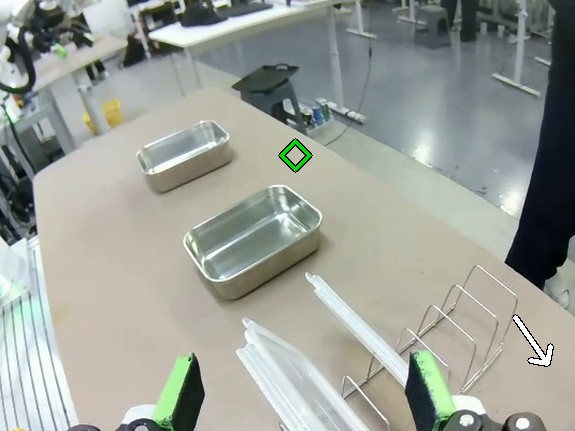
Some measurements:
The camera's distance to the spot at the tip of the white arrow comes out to thirty-seven centimetres.
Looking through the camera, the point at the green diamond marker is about seventy-seven centimetres away.
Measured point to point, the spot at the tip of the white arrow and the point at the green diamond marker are fifty-eight centimetres apart.
